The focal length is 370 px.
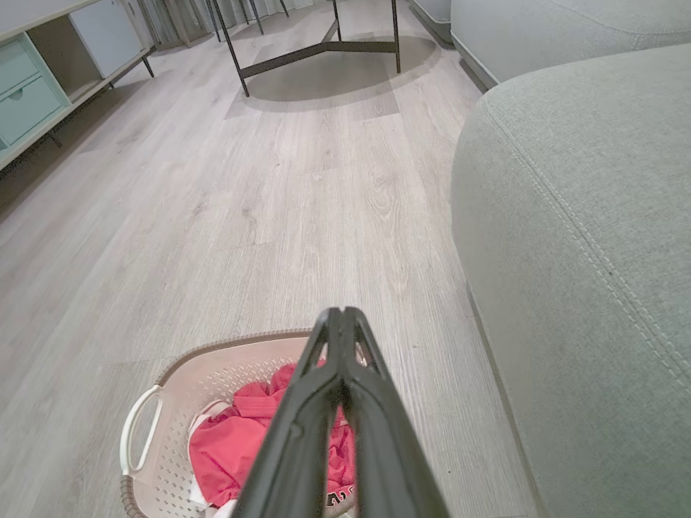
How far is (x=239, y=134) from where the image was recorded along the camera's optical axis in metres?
1.47

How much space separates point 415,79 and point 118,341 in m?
1.39

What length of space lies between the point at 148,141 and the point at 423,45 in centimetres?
137.3

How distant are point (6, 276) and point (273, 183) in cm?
85.7

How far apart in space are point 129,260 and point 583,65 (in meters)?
1.07

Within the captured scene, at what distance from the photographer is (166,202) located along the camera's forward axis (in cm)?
119.0

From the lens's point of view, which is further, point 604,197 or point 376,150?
point 376,150

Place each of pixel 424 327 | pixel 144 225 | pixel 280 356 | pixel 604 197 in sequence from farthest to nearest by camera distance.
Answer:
1. pixel 144 225
2. pixel 424 327
3. pixel 280 356
4. pixel 604 197

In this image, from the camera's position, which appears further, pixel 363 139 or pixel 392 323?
pixel 363 139

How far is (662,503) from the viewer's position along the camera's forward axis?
215 mm

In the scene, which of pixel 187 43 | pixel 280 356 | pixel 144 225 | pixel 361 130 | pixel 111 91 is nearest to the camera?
pixel 280 356

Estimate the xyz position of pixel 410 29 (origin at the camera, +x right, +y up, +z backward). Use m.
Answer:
(0.363, 1.282, -2.050)

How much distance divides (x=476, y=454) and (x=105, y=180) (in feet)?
5.13

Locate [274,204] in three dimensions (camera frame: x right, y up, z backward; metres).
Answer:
(-0.202, 0.154, -1.043)

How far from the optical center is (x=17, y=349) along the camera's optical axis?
83.9cm

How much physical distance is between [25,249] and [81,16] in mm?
1452

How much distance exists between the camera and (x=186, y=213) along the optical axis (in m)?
1.11

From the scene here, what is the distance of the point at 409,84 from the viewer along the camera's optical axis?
1478mm

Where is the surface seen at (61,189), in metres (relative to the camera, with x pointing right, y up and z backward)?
(-1.149, 0.280, -1.456)

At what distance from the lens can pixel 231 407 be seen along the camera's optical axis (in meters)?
0.54

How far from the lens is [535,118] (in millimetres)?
402

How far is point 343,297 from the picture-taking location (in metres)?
0.74

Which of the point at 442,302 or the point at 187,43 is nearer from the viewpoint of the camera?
the point at 442,302
